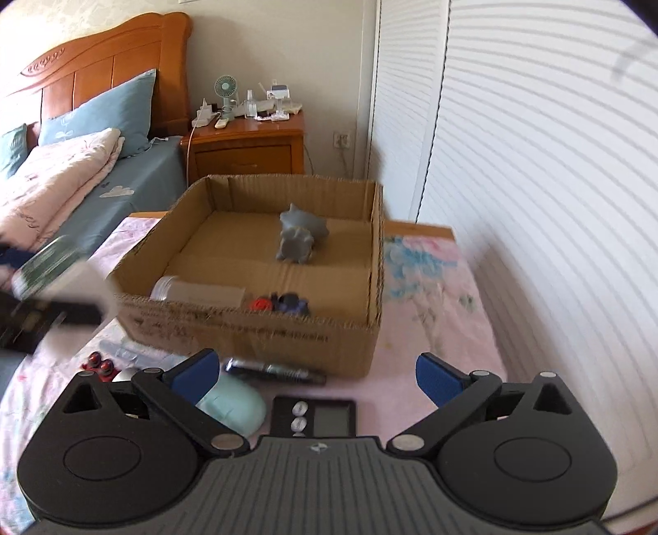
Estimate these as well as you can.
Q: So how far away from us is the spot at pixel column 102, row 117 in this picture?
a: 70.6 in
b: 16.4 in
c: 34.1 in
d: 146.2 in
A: c
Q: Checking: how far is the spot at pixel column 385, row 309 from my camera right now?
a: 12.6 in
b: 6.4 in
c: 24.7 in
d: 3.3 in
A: a
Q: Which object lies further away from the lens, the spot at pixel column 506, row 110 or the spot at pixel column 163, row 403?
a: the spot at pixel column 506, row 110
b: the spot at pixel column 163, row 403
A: a
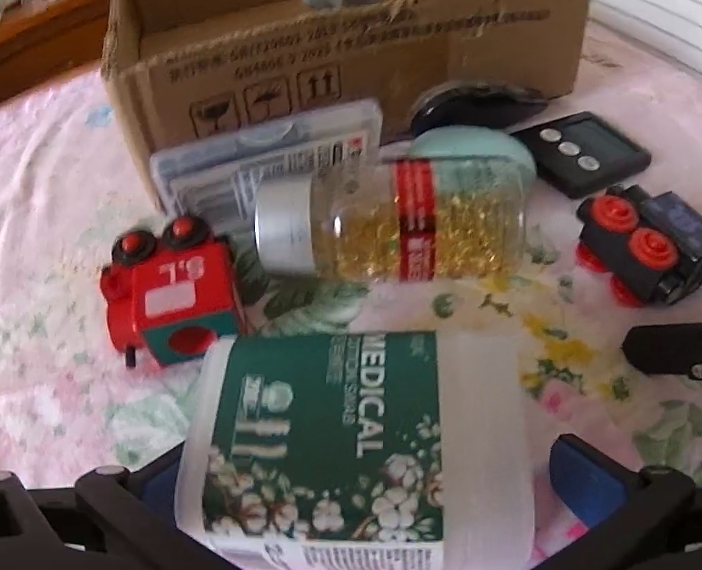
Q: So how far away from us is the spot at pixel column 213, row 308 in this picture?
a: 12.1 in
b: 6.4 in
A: b
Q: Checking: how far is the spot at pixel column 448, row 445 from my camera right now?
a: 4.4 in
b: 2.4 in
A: a
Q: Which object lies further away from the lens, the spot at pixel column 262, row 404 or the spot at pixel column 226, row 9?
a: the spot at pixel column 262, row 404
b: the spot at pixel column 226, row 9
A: b
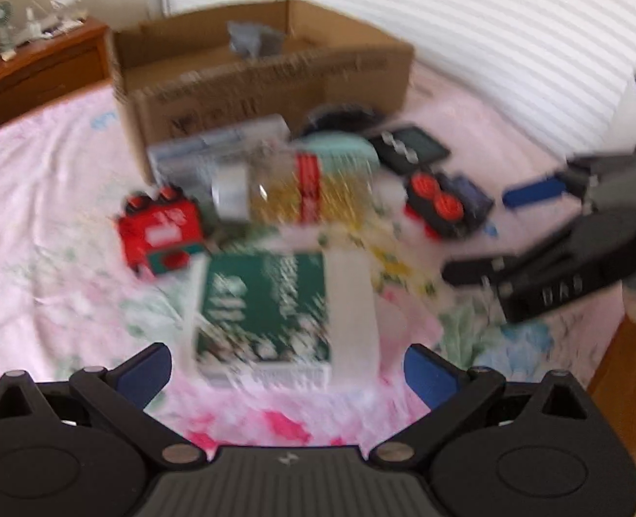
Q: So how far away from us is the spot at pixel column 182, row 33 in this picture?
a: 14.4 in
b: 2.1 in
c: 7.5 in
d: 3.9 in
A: a
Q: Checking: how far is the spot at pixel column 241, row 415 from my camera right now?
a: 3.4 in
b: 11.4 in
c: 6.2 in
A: c
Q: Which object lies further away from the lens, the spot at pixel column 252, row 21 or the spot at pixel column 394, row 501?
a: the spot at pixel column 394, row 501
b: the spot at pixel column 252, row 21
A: b
